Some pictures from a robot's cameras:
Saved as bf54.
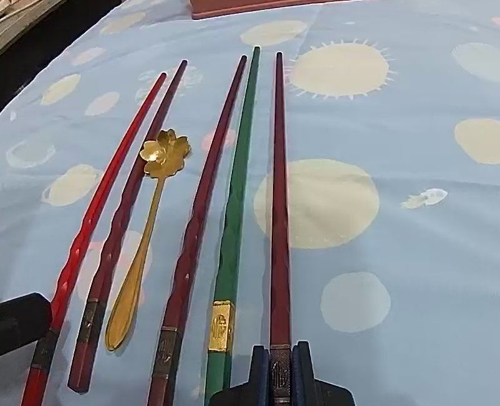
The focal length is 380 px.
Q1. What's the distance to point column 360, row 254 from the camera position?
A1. 0.141 m.

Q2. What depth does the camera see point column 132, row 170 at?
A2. 0.207 m.

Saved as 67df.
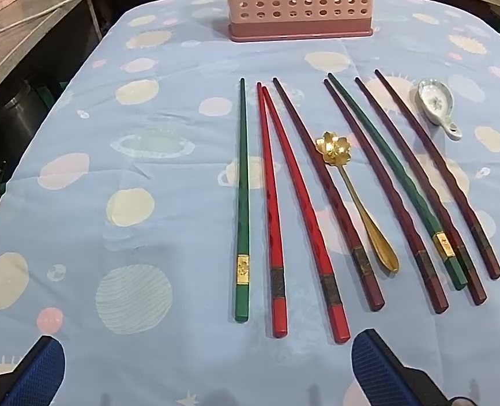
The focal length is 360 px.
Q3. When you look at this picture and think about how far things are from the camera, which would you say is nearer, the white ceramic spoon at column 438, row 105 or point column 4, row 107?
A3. The white ceramic spoon at column 438, row 105.

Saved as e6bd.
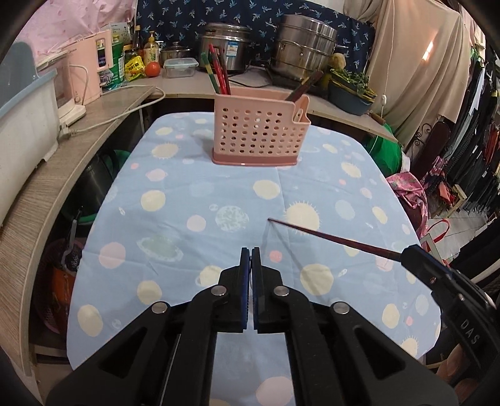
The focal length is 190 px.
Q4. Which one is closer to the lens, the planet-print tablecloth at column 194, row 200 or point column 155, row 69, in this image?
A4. The planet-print tablecloth at column 194, row 200.

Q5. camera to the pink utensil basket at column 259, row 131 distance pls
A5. 0.332 m.

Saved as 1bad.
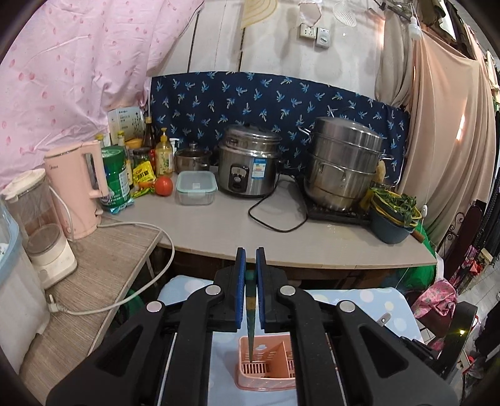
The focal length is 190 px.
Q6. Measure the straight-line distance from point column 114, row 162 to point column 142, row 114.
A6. 0.540 m.

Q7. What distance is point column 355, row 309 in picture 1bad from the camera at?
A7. 0.062 m.

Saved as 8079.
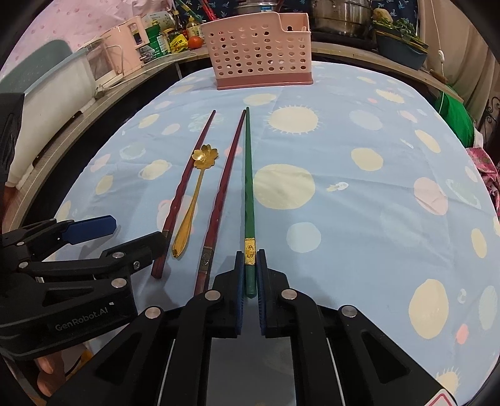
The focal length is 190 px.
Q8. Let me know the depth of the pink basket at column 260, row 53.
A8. 0.249 m.

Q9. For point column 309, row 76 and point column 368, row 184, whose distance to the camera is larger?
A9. Point column 309, row 76.

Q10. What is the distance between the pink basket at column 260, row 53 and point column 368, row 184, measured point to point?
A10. 0.278 m.

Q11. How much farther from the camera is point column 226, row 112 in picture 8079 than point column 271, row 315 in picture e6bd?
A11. 0.184 m.

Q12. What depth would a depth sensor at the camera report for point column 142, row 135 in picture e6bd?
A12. 0.607 m.

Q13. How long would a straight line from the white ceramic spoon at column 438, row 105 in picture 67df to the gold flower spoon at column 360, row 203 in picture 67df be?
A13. 0.161 m.

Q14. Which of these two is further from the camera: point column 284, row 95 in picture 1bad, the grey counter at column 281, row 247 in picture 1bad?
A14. Point column 284, row 95 in picture 1bad.

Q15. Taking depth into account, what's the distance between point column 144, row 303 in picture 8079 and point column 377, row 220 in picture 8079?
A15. 0.189 m.

